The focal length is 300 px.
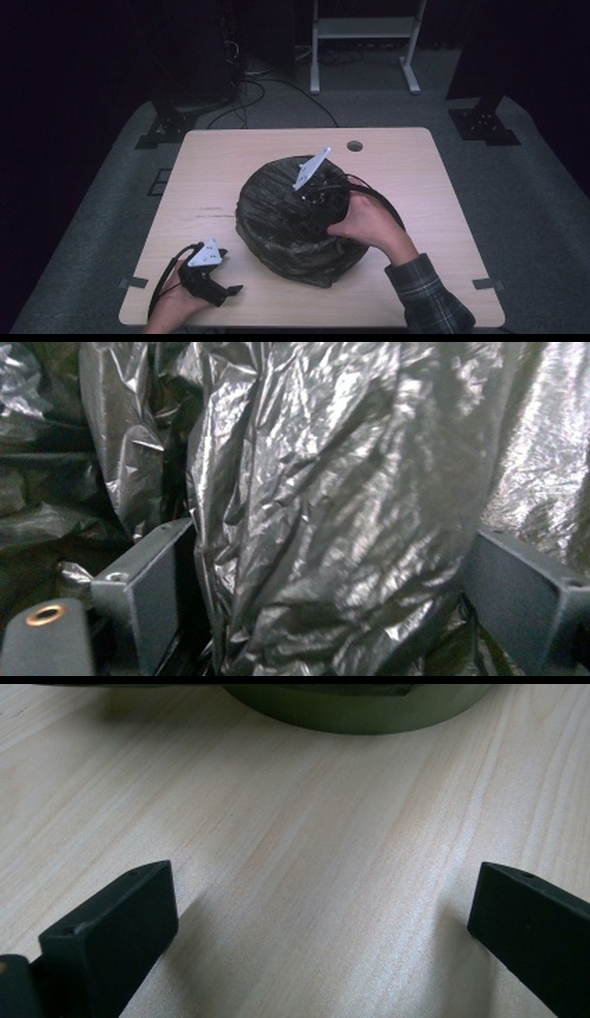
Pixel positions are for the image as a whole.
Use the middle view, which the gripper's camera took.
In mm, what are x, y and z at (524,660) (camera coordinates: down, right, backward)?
(35, 54, -70)

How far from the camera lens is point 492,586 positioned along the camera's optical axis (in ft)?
0.262

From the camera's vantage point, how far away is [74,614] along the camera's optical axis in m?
0.056

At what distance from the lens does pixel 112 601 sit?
0.201 feet

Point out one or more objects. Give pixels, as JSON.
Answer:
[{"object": "bag", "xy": [327, 481]}]

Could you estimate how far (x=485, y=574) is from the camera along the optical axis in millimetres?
82

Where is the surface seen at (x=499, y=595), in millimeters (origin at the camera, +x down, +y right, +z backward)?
(22, 53, -77)

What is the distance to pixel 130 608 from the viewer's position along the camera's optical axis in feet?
0.202

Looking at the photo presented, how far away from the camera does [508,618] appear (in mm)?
74

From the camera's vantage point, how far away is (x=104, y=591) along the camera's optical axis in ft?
0.199

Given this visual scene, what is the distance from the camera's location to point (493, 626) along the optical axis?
80mm
